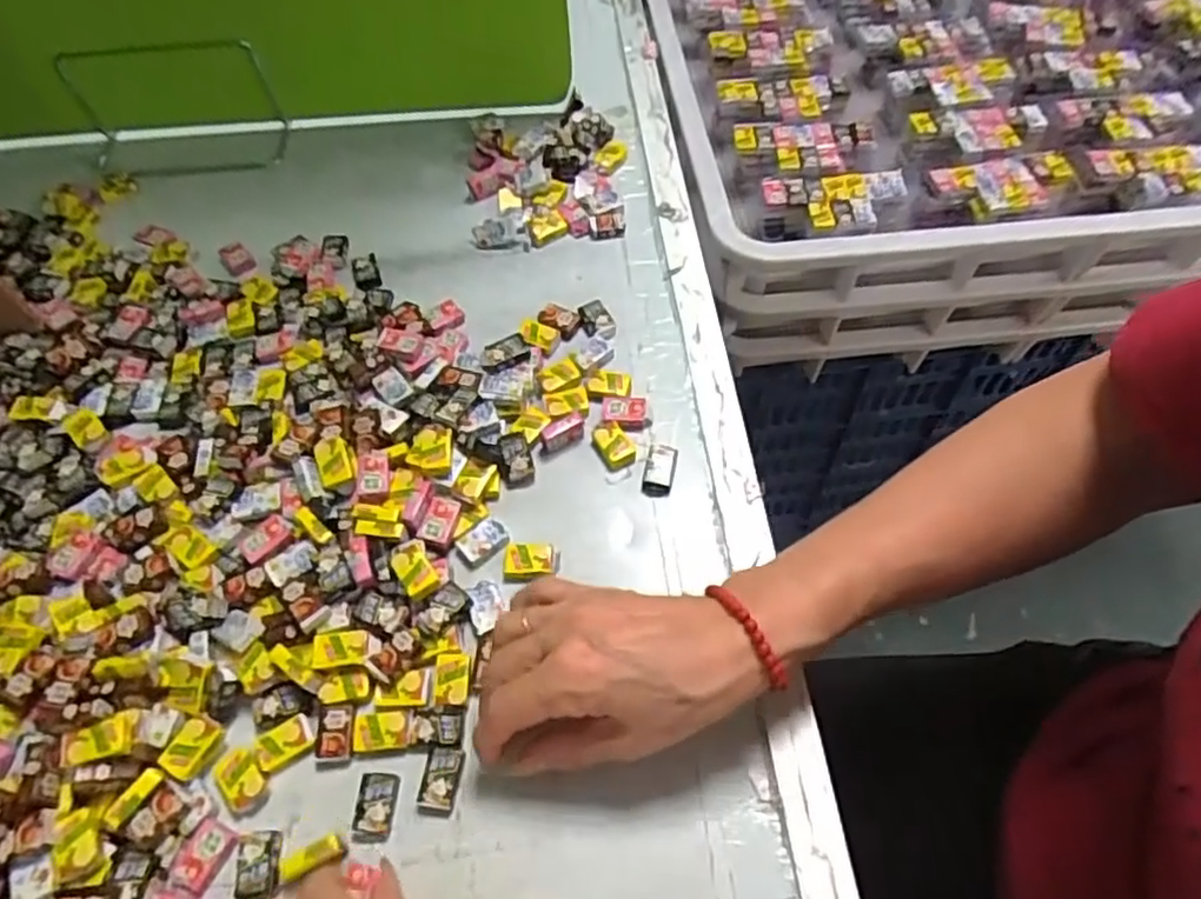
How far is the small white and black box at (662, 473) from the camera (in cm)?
42.5
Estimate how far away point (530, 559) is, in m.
0.394
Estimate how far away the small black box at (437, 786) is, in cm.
34.9
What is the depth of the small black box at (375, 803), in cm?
34.4
